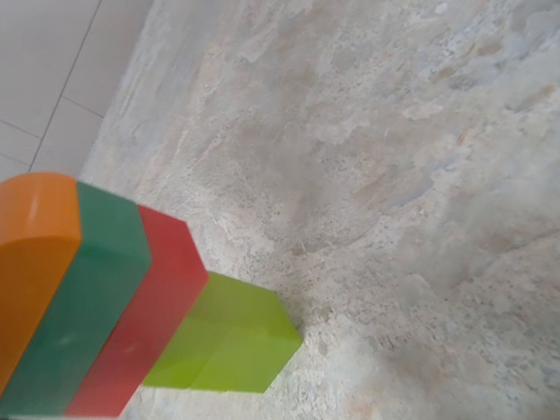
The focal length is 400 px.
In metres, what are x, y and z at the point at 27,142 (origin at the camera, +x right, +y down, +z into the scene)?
(-0.337, -0.083, 0.561)

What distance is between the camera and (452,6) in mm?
167

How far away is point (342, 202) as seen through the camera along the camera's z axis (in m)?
0.18

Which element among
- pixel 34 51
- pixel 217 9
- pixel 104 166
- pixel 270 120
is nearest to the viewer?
pixel 270 120

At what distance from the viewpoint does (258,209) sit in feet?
0.74

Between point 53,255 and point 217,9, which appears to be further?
point 217,9

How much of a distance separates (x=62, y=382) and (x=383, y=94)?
159 millimetres

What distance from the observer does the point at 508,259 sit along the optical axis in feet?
0.39

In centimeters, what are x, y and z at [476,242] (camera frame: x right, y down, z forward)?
(6.6, 1.0, 12.7)

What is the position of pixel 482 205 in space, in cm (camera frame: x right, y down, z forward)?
(6.9, -0.1, 13.0)

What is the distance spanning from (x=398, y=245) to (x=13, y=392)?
0.429ft

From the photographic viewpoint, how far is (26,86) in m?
0.55

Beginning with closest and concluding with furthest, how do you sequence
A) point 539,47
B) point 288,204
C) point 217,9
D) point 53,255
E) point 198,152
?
point 53,255, point 539,47, point 288,204, point 198,152, point 217,9

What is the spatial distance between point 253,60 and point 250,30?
0.03 meters

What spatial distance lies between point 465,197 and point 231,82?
8.23 inches

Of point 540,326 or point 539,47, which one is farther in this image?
point 539,47

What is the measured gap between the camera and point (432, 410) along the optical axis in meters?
0.12

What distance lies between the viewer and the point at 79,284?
0.350 ft

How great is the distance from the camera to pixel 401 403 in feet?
0.42

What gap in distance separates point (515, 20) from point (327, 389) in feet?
0.48

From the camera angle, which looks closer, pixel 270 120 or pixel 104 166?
pixel 270 120

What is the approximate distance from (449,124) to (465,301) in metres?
0.06

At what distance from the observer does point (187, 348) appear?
0.14m
